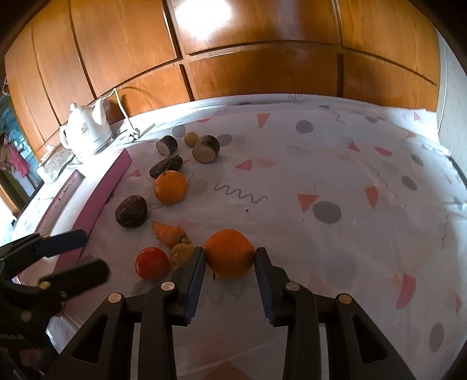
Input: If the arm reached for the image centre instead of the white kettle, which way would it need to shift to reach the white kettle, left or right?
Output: left
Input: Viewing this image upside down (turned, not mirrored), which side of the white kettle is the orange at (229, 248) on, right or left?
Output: left
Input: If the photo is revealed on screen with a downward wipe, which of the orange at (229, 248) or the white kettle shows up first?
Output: the white kettle
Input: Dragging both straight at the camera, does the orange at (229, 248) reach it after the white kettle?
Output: no
